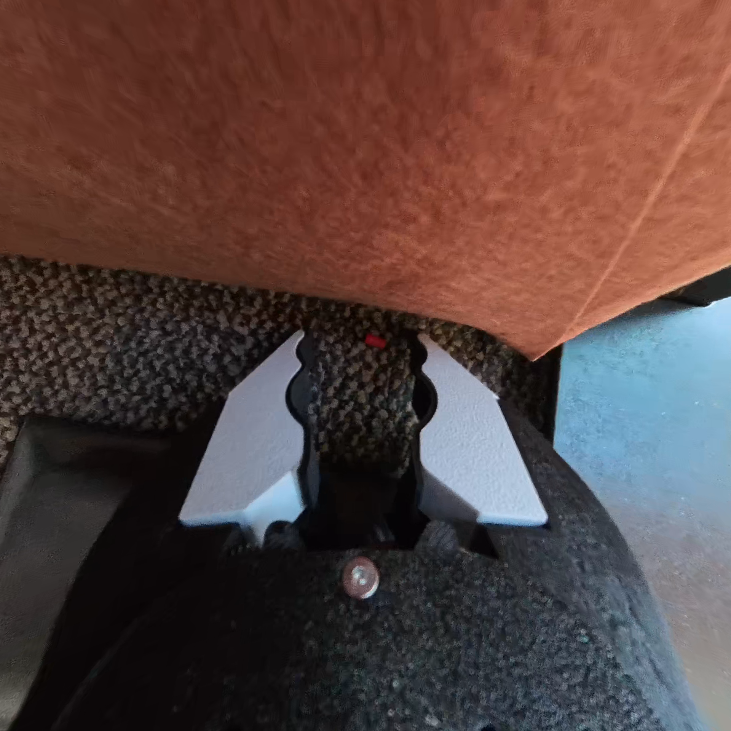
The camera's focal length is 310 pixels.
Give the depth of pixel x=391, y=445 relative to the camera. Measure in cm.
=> 14.4 cm
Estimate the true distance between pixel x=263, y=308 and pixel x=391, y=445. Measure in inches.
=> 3.6 in
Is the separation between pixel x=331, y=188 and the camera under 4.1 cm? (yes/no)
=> No
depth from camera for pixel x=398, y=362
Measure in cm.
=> 15.0 cm
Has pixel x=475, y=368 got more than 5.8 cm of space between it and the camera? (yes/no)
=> Yes
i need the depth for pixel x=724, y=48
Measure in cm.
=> 3.2 cm
